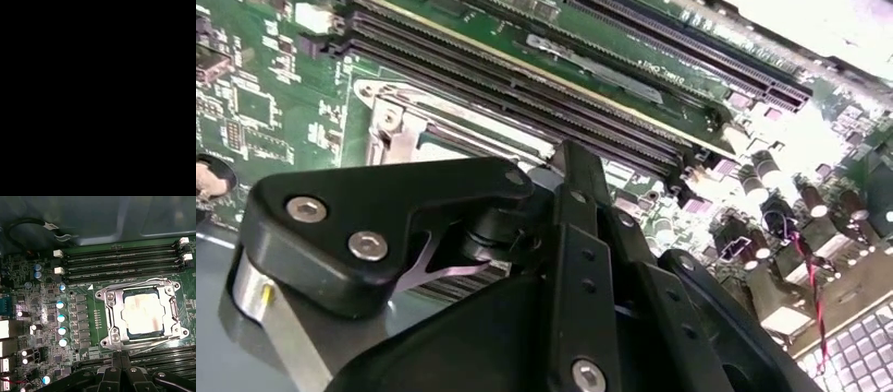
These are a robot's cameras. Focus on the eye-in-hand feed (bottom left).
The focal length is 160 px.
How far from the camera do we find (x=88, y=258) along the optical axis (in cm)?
20.1

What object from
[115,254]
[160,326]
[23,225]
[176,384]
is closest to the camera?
[176,384]

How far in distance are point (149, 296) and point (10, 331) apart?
5.95 inches

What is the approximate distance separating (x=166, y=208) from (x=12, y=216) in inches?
5.47

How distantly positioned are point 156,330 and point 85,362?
0.283ft

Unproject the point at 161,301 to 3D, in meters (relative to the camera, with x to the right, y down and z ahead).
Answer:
(0.074, 0.008, 0.182)

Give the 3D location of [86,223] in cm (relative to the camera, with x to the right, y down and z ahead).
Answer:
(-1.2, -7.2, 16.7)

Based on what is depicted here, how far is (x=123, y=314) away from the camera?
0.182 meters

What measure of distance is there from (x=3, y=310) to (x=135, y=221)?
174mm

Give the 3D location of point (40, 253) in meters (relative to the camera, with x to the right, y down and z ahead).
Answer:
(-0.071, -0.051, 0.205)

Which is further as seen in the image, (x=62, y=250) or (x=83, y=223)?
(x=62, y=250)

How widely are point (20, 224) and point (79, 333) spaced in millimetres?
120

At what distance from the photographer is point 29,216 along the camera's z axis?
148 mm

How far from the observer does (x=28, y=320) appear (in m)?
0.192

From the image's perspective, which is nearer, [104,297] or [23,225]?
[23,225]

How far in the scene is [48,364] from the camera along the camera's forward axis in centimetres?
18.3

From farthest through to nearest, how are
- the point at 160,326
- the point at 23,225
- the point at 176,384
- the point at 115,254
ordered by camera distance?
the point at 115,254 → the point at 160,326 → the point at 23,225 → the point at 176,384

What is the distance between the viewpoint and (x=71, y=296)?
194mm

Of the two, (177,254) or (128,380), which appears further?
(177,254)

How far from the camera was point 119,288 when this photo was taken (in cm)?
19.0

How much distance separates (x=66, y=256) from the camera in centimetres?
19.6

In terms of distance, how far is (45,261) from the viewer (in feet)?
0.667

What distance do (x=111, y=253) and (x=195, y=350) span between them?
0.150m
